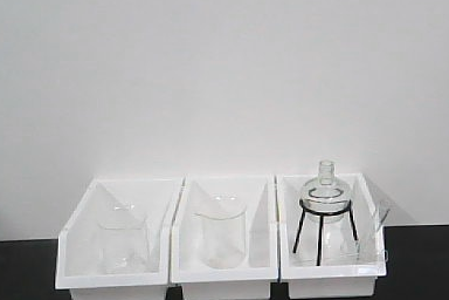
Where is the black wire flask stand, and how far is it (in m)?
(319, 230), 1.037 m
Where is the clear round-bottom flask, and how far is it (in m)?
(326, 199), 0.895 m
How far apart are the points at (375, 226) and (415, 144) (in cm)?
22.3
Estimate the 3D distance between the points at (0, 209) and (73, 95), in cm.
25.2
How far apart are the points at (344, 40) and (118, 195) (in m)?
0.465
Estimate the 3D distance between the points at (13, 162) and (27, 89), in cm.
13.5
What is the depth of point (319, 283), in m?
0.854
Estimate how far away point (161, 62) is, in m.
0.925
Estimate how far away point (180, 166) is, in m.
0.996
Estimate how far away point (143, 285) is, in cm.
82.7
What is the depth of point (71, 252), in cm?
83.8
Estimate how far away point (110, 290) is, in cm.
83.4
